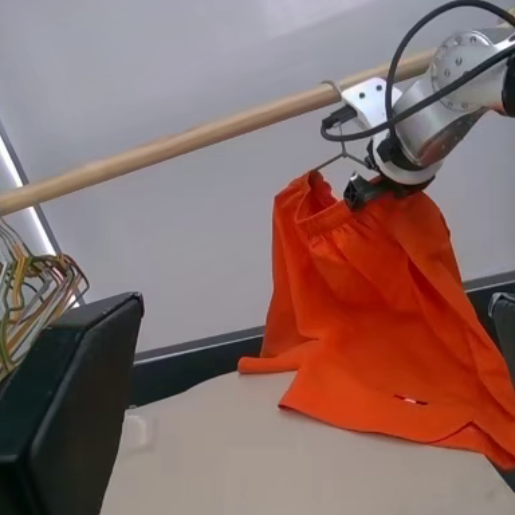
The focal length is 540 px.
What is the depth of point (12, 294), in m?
0.661
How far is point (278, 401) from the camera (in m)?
0.624
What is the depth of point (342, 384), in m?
0.588
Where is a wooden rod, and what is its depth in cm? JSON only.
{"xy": [175, 148], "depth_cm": 67.7}
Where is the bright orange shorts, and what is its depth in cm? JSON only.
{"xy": [376, 311], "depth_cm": 64.9}
